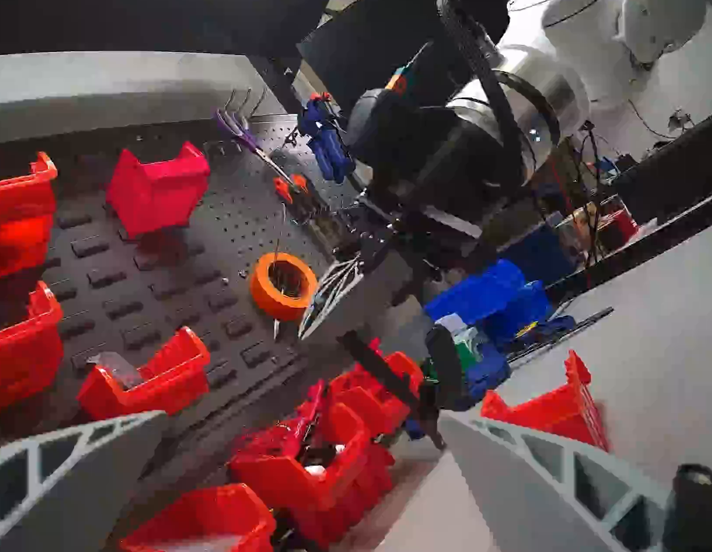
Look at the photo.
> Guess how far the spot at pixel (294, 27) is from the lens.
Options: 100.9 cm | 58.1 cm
100.9 cm
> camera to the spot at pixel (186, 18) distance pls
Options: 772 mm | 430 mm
772 mm
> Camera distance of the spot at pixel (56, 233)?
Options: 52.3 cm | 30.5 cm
52.3 cm
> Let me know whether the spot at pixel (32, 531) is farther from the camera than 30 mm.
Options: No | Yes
Yes
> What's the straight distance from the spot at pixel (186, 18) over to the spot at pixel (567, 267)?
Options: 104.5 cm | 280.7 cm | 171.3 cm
104.5 cm
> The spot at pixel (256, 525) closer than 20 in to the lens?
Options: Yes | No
Yes
